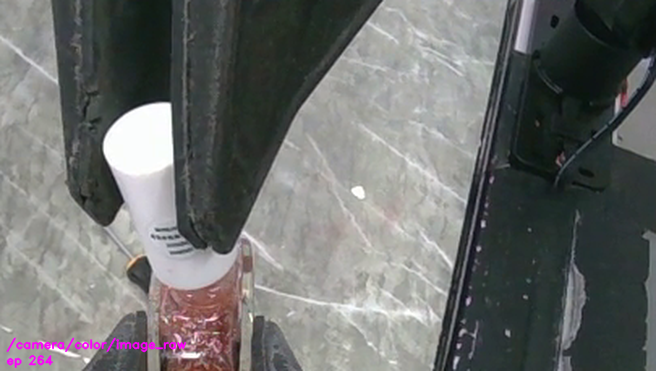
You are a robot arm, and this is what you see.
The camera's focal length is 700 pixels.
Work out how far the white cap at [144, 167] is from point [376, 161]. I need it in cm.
39.6cm.
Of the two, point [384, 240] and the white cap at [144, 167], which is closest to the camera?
The white cap at [144, 167].
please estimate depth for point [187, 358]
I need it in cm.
13.7cm.
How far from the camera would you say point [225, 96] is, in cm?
9.8cm.
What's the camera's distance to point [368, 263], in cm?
44.6cm.
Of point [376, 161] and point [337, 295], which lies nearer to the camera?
Point [337, 295].
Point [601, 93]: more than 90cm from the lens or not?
Nope.
